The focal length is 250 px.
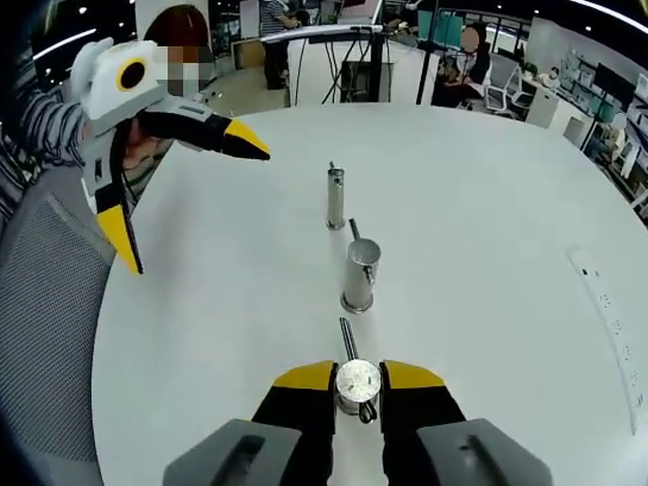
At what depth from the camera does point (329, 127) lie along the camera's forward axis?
1.298 ft

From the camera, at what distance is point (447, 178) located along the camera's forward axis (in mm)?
302

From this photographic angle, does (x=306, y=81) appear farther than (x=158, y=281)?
Yes

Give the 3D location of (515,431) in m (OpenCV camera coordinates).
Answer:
(0.146, 0.148, 0.109)

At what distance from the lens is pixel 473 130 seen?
42.2cm

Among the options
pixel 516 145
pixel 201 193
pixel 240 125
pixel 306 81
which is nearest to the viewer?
pixel 240 125

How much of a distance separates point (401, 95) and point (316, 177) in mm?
1905

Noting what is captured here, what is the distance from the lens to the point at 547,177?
1.078 ft

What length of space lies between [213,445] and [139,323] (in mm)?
201

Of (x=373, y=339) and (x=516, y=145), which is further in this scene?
(x=516, y=145)

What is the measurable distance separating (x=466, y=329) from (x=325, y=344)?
0.381 ft

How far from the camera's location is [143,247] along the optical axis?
0.24 metres

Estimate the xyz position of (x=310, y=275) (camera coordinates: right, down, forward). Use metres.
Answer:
(-0.011, 0.027, 0.214)

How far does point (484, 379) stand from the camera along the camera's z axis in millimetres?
145

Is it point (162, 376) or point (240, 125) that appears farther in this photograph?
point (240, 125)

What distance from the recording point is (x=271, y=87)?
287.2 centimetres

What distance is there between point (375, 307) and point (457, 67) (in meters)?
2.35

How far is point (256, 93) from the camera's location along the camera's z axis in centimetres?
279.9

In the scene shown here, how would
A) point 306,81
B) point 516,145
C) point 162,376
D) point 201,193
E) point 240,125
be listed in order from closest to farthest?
point 162,376 → point 240,125 → point 201,193 → point 516,145 → point 306,81

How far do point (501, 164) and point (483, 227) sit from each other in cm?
19.4

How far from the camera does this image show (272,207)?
0.27 metres

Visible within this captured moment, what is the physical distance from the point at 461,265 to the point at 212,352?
233 millimetres

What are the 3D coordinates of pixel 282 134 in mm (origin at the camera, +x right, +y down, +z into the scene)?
(-70, -177, 383)
